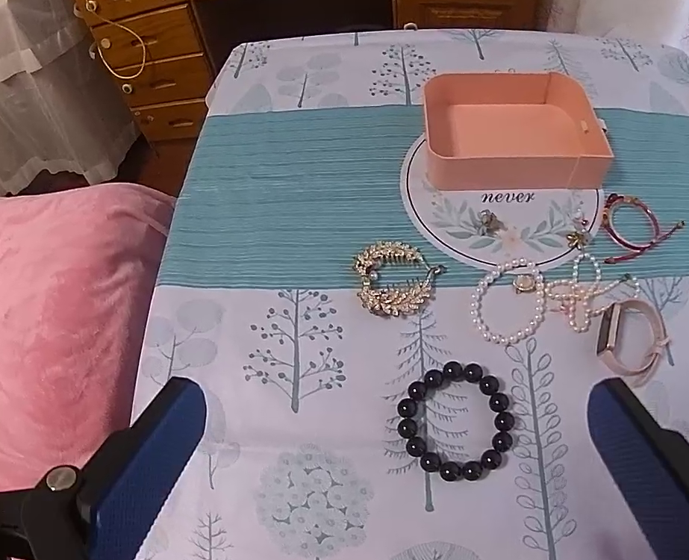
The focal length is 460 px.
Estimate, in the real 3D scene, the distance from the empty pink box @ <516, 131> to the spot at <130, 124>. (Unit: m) about 1.344 metres
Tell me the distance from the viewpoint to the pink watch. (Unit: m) about 0.332 metres
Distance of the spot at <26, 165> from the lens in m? about 1.353 metres
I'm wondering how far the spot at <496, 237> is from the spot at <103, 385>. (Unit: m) about 0.540 metres
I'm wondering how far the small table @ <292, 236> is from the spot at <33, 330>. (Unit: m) about 0.460 metres
